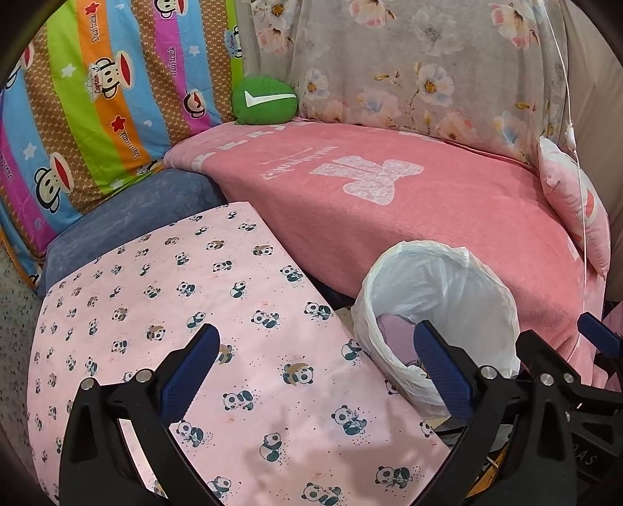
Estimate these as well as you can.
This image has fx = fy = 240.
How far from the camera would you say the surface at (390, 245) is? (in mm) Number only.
414
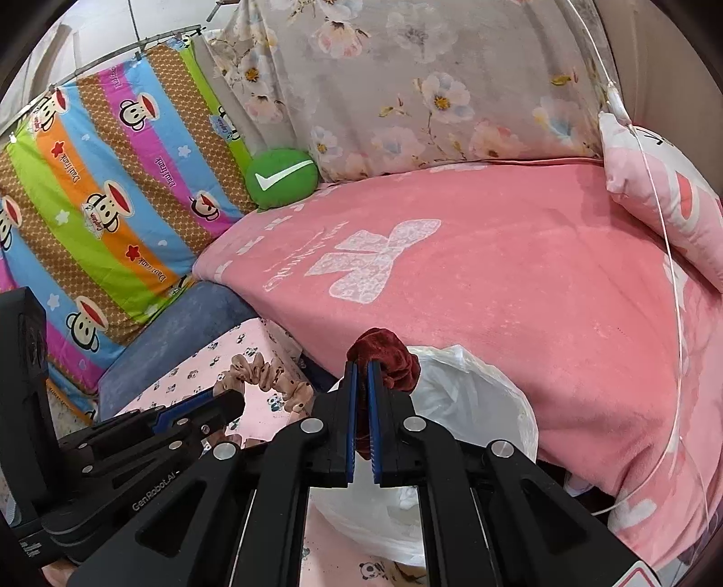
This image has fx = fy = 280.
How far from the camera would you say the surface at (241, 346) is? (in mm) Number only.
557
